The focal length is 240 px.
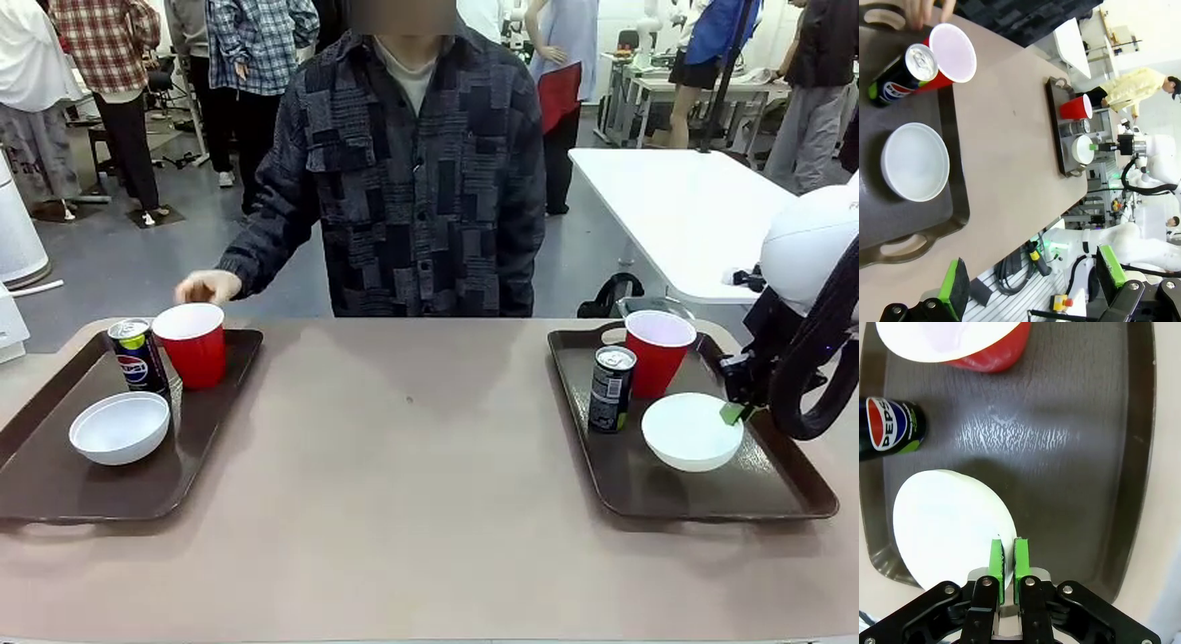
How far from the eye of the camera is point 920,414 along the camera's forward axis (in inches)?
8.36

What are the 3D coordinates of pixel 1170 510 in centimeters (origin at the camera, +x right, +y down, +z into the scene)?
(15.9, 2.8, 22.2)

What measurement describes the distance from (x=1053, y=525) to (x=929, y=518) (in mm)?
120

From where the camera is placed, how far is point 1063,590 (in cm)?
10.2

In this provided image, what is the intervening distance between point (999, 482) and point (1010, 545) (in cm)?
8.7

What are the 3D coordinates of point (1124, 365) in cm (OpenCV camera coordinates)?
(9.8, -10.8, 19.5)

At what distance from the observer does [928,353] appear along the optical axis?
0.104 metres

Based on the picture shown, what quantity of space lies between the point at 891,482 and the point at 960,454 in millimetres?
91

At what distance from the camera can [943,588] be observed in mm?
99

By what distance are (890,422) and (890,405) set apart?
0.055 ft

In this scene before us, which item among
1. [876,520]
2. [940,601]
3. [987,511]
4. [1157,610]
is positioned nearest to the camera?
[940,601]

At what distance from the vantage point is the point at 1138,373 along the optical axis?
0.187 metres

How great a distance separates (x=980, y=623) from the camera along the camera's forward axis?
78 millimetres

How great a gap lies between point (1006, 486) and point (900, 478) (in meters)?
0.118

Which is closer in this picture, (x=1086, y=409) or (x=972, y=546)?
(x=972, y=546)

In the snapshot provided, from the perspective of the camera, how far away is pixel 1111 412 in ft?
0.676

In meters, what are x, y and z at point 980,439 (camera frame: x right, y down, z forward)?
(-0.037, -0.041, 0.223)

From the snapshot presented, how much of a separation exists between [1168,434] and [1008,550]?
0.185 meters

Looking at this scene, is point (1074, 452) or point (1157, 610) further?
point (1157, 610)

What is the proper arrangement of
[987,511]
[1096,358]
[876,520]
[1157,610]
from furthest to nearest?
1. [1157,610]
2. [876,520]
3. [1096,358]
4. [987,511]

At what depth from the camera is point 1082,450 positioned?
216mm

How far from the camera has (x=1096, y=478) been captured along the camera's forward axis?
0.221 m

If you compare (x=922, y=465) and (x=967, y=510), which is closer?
(x=967, y=510)
